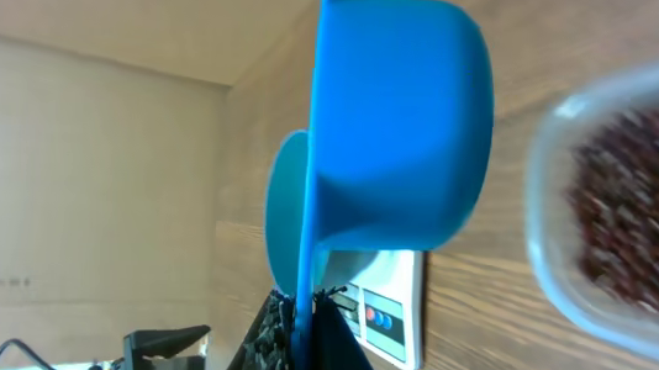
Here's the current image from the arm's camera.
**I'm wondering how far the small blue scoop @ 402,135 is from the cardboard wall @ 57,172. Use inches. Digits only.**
40.9

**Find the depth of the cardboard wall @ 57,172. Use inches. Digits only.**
35.4

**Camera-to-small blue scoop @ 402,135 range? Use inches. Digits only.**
3.6

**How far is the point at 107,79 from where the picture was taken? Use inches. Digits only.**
36.6

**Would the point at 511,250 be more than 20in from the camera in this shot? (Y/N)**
N

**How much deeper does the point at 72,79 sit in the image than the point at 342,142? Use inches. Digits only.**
31.6

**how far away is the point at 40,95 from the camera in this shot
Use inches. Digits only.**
34.0

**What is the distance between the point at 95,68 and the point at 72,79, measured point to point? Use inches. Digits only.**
2.3

